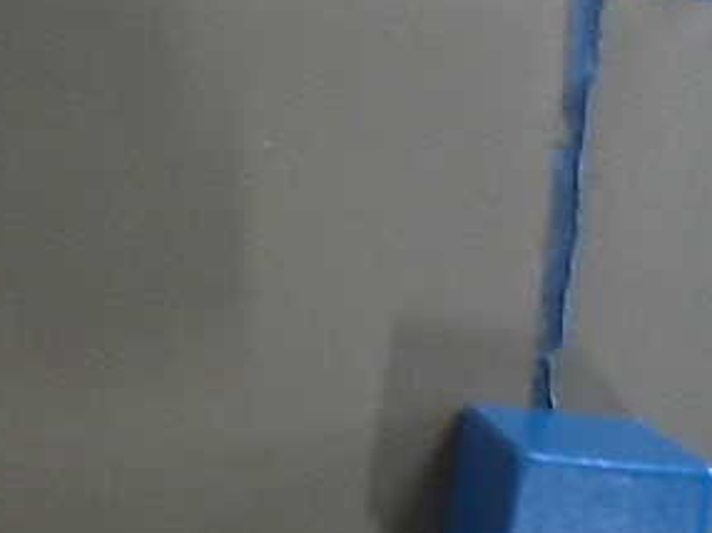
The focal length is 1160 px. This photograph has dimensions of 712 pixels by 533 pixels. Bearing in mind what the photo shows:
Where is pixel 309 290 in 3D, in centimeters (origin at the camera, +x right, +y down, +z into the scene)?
(-1.2, 0.6, 29.7)

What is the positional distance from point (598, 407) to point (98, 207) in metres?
0.141

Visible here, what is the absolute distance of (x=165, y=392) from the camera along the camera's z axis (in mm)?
294

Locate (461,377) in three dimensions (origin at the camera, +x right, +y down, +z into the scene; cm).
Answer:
(2.8, 2.9, 30.6)

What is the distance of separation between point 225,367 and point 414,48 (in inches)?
3.69

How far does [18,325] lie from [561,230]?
138mm

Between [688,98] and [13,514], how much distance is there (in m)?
0.202

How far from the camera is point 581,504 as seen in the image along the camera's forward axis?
0.259 m

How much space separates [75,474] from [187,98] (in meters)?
0.096

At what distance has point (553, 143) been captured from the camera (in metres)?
0.302

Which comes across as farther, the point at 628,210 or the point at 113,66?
the point at 628,210

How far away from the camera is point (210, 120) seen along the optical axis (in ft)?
0.946

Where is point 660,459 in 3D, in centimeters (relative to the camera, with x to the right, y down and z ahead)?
(7.0, 4.4, 26.6)

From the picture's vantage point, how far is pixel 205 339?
0.294 meters

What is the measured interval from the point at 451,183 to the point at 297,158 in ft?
0.133

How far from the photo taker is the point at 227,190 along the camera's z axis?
0.291 metres

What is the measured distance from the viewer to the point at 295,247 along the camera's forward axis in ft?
0.968

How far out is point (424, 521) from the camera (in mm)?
308

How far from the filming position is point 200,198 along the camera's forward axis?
0.290m
